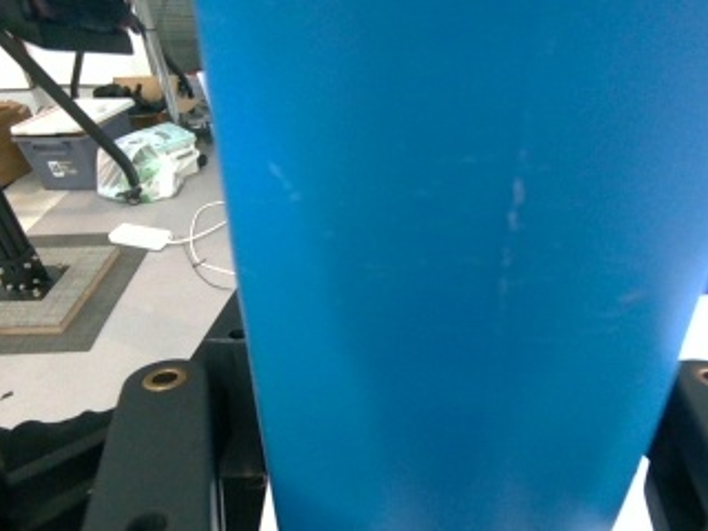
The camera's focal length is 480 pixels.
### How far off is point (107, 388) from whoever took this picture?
119.7 centimetres

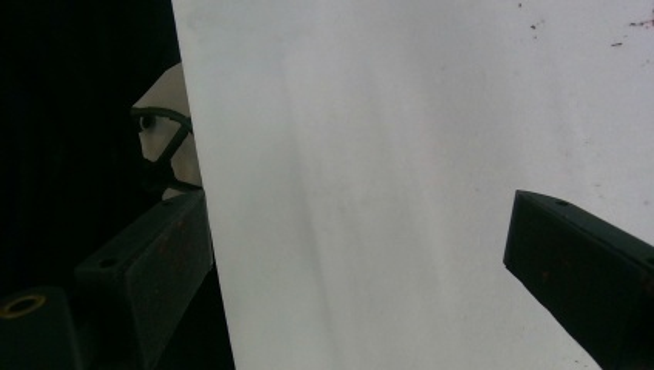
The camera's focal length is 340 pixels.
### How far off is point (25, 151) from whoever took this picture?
25.9 centimetres

